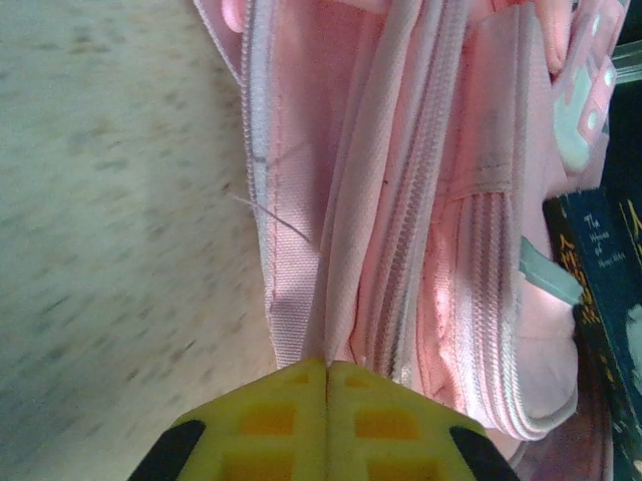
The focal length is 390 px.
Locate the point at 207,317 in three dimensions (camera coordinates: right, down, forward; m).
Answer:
(-0.033, 0.022, 0.112)

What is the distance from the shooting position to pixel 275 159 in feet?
0.345

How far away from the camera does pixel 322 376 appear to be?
8.0cm

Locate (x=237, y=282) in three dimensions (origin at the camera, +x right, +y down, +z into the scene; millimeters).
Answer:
(-26, 13, 120)

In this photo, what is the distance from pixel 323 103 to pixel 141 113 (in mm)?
47

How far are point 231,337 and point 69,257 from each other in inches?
2.00

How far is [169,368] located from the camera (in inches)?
4.10

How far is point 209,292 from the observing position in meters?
0.113

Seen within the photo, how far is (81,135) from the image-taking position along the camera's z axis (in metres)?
0.087

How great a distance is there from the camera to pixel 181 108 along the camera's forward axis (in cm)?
10.5

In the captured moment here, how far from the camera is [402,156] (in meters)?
0.094

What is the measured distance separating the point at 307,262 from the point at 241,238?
0.94 inches

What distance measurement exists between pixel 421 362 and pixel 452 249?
37 millimetres

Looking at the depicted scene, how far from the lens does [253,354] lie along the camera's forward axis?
125 mm

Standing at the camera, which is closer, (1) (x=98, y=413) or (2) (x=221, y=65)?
(1) (x=98, y=413)

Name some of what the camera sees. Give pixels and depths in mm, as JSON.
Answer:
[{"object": "pink zip", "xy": [396, 251], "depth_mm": 95}]

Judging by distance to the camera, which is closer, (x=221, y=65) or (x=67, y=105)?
(x=67, y=105)

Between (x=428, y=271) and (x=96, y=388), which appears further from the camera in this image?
(x=428, y=271)
